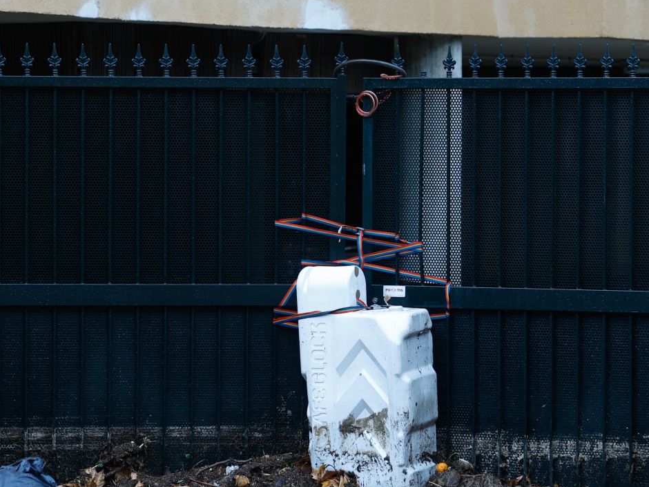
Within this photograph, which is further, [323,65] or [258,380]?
[323,65]

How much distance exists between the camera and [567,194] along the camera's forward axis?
17133 millimetres

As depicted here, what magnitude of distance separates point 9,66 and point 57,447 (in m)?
11.7

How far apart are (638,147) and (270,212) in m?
2.15

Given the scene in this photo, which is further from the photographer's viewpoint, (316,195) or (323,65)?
(323,65)

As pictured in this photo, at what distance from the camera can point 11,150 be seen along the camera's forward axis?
18.0 meters

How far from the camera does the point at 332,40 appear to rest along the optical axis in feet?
97.3

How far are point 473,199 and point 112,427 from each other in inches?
96.7

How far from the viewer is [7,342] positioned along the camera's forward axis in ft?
59.1

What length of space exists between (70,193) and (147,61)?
11.6 metres

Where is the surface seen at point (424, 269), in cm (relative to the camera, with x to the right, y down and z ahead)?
(55, 14, 1758)

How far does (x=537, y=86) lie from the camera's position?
17.0 m

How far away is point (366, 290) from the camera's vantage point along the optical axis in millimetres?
17617

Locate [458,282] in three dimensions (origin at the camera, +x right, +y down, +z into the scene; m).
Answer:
(0.73, 0.21, 17.46)

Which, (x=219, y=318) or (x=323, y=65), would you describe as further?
(x=323, y=65)

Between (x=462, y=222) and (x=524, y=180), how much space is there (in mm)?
422

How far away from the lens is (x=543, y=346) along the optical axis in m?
17.2

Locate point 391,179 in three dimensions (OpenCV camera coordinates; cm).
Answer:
(37, -35, 1755)

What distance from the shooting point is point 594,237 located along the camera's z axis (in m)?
17.0

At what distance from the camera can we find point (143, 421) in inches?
707

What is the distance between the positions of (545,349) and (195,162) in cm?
224
